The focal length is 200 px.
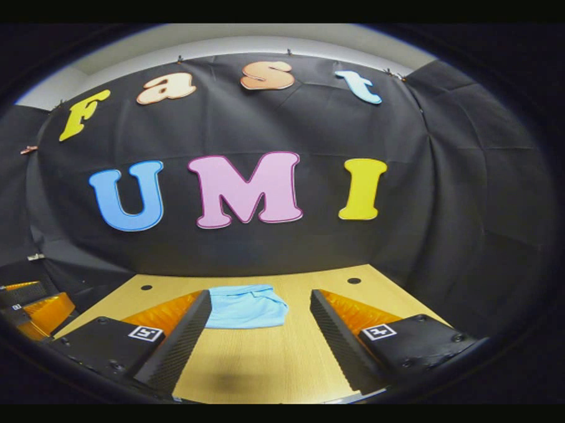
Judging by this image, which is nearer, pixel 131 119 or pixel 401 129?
pixel 131 119

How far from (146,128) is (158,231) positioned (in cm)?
44.1

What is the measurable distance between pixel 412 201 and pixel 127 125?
1.26 m

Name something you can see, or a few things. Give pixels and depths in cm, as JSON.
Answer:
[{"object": "table", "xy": [258, 365], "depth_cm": 30.6}]

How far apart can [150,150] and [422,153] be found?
3.761 ft

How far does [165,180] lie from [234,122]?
326mm

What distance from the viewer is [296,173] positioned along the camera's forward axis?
0.67m

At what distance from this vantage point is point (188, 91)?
1.752 ft

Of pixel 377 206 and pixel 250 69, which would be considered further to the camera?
pixel 377 206

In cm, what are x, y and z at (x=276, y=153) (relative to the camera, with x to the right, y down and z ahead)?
(-1.7, -21.7, 63.5)

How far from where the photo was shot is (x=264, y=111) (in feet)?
1.97

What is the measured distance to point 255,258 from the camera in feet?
2.36

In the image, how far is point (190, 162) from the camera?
595mm

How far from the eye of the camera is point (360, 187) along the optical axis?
0.71 meters

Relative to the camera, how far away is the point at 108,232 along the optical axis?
0.54 meters

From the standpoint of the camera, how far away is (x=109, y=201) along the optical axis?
52.3 centimetres

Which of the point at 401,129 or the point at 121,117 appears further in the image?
the point at 401,129

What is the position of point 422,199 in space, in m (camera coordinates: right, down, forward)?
(0.686, -0.069, 0.793)
